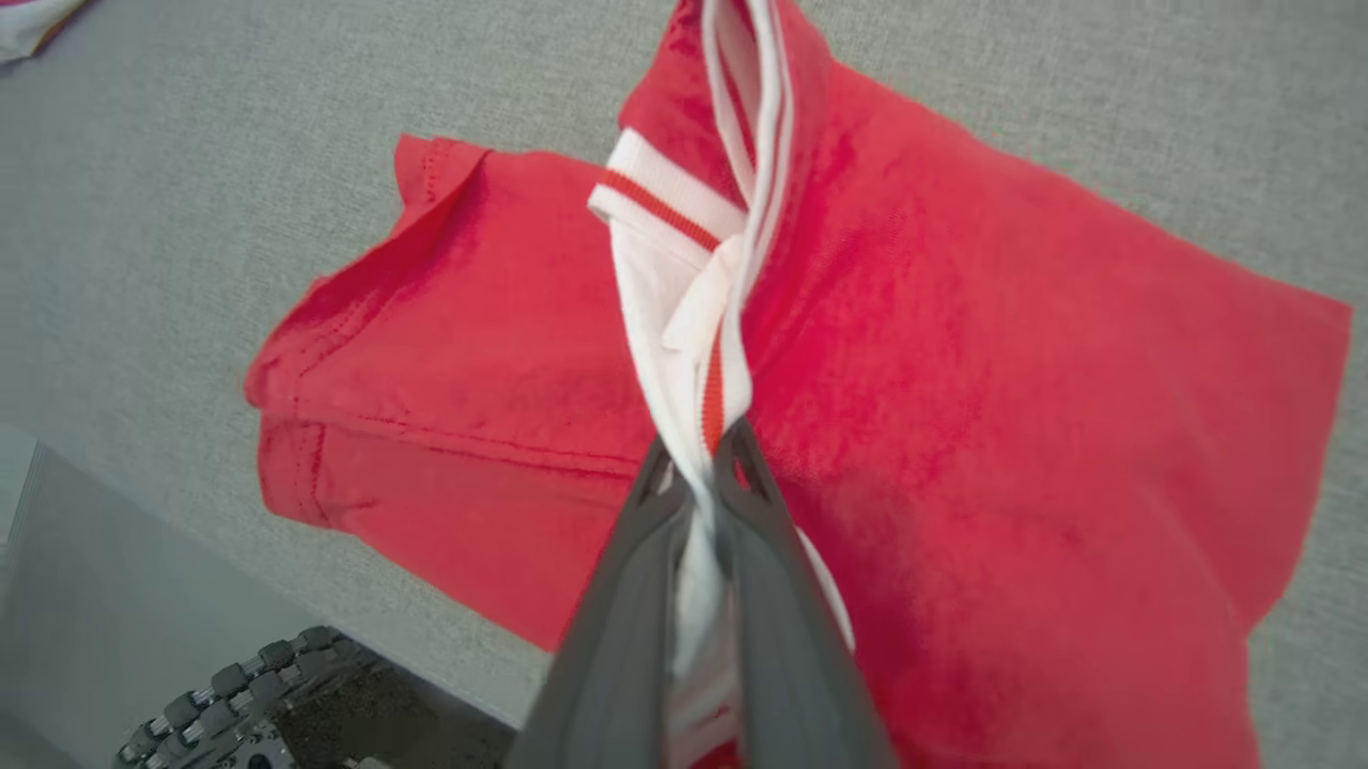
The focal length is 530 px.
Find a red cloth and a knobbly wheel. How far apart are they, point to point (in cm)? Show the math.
Red cloth: at (962, 374), depth ≈ 12.8 cm
Knobbly wheel: at (235, 695), depth ≈ 39.1 cm
Difference across the image ≈ 48.4 cm
Depth difference = 39.1 - 12.8 = 26.3 cm
Straight-line distance = √(difference across the image² + depth difference²) = √(48.4² + 26.3²) = 55.1 cm
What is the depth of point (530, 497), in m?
0.15
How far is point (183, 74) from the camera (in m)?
0.22
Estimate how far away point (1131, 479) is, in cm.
11.8
